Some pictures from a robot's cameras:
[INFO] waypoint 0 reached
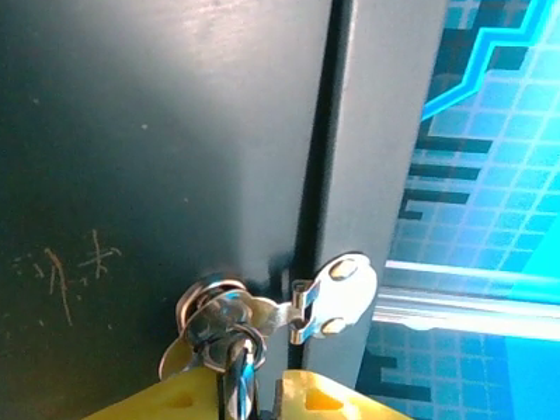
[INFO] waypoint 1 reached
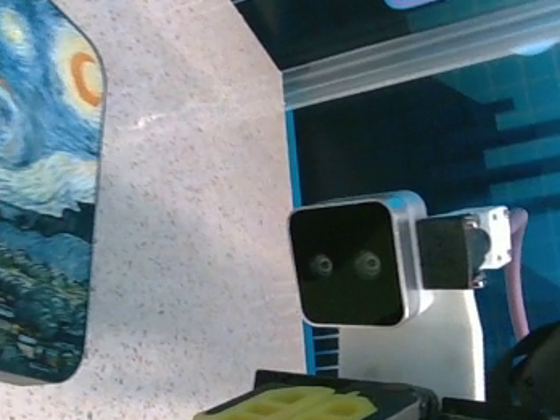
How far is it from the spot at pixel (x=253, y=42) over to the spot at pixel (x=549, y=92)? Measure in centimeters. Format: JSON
{"result_cm": 34.0}
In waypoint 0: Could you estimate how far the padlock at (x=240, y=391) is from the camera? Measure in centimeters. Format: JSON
{"result_cm": 8.2}
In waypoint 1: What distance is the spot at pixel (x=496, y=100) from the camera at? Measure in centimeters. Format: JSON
{"result_cm": 76.5}
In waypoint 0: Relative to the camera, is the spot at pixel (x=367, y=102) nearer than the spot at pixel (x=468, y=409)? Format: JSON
{"result": true}
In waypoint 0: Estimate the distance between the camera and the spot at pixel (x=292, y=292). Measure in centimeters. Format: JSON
{"result_cm": 9.8}
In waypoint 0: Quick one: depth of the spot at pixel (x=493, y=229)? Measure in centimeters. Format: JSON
{"result_cm": 69.1}
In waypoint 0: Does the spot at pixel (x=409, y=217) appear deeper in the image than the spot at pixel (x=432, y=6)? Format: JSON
{"result": true}
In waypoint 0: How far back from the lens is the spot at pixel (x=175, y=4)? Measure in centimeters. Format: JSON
{"result_cm": 6.2}
